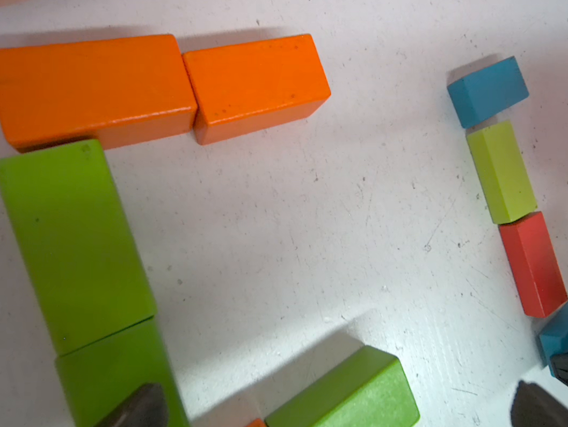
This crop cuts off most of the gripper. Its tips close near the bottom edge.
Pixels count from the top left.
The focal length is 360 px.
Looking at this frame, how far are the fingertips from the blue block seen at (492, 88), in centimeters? 21.0
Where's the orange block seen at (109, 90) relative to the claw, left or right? left
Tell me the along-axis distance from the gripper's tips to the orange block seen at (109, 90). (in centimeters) 6.4
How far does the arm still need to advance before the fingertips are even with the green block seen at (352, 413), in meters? 0.033
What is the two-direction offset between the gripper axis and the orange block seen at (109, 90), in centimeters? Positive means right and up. [-7.7, 6.4]
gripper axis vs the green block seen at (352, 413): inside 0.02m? no
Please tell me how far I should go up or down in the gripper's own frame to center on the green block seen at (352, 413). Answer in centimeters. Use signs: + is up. -5.2
